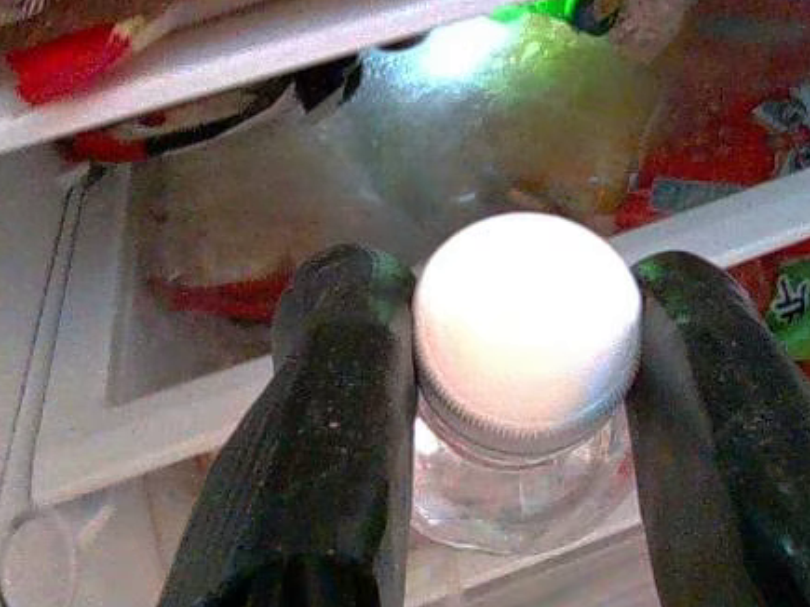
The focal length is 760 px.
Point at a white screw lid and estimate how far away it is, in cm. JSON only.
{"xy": [527, 302], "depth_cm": 8.8}
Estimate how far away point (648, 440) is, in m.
0.09
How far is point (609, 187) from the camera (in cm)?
47.7
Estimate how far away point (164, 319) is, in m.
0.47
